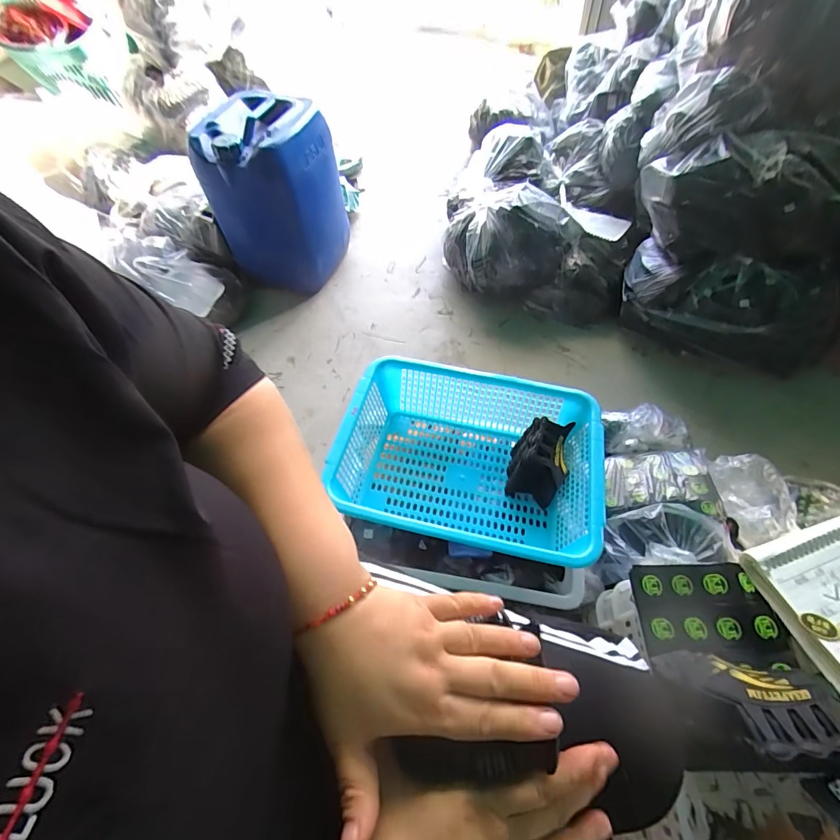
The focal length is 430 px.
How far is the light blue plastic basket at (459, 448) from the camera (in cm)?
67.9
